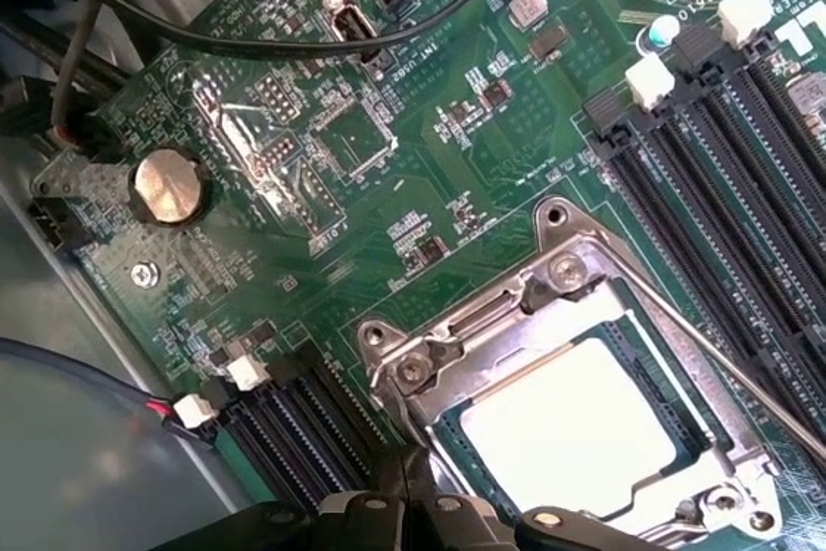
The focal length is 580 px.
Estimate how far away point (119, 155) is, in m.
0.16
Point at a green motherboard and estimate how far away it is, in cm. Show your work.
Location: (379, 181)
Edge pixels: (34, 192), (814, 192)
Apparent span = 814 - 34 = 780 px
Physical span ~ 20.4 cm
Distance = focal length * physical span / apparent span = 580 * 20.4 / 780 = 15.2 cm
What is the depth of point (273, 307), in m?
0.16
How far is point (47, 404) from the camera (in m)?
0.14
